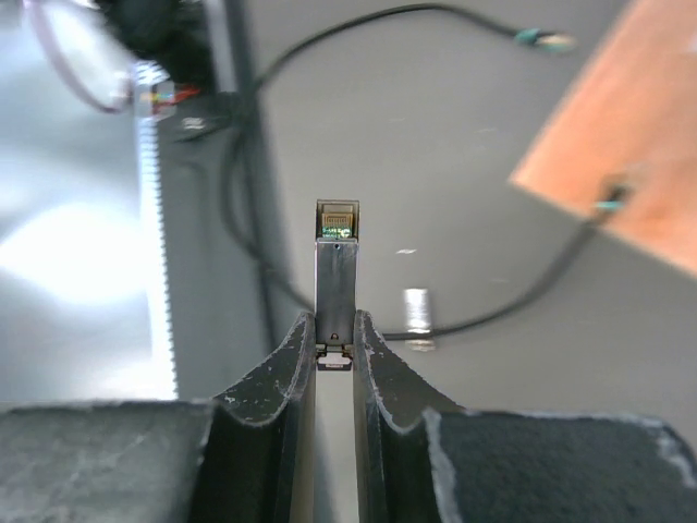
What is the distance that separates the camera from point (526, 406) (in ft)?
1.160

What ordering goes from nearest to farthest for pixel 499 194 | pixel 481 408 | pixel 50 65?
pixel 481 408, pixel 499 194, pixel 50 65

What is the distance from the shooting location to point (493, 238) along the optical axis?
0.389 metres

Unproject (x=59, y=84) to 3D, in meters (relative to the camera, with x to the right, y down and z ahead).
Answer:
(-0.422, -0.264, 0.616)

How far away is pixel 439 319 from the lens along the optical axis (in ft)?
1.276

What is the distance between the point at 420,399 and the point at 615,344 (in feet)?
1.104

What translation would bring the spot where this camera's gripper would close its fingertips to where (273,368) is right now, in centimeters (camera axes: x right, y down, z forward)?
(-1.3, 0.3, -5.4)

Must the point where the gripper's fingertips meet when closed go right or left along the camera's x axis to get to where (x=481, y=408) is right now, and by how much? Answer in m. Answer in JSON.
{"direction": "right", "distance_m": 0.118}

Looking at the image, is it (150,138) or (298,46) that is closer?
(298,46)

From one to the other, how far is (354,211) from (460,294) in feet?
0.917

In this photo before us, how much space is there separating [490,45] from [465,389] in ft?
1.111

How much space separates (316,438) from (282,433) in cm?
37.5

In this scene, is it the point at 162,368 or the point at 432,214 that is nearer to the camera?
the point at 432,214

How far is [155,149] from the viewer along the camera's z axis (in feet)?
1.732

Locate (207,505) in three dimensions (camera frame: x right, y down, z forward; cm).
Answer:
(-1.2, 2.0, 3.6)

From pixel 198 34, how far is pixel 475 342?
47.8 cm

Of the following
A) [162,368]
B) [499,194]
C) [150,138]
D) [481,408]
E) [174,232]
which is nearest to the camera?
[481,408]

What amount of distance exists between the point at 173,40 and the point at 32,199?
310 millimetres

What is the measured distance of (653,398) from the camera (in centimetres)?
32.8

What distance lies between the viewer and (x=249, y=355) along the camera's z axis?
0.434 meters

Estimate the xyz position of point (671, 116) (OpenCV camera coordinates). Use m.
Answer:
(0.273, -0.126, 0.357)

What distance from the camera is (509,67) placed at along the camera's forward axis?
1.372ft

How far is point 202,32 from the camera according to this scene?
52.5 cm

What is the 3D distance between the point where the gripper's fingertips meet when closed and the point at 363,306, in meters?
0.266

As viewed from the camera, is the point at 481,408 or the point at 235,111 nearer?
the point at 481,408

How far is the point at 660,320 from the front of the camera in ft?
1.106

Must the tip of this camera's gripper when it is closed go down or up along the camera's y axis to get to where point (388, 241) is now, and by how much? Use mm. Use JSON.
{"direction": "up", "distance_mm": 43}
